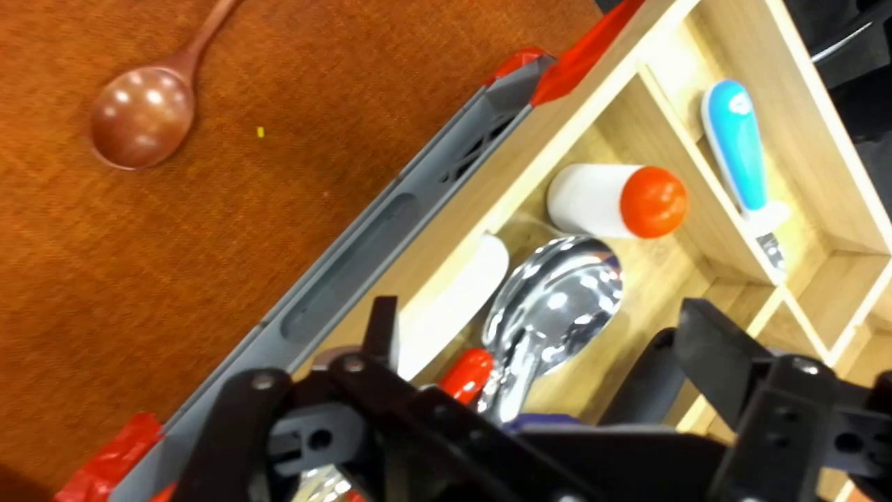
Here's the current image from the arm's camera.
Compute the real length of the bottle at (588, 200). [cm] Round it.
I'd say 6 centimeters.
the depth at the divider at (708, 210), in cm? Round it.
Depth: 26 centimeters.
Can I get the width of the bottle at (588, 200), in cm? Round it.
About 3 centimeters.
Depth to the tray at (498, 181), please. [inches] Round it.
8 inches.
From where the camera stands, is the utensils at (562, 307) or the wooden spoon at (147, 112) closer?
The utensils, by the look of it.
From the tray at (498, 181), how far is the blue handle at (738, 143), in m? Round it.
The distance is about 0.14 meters.
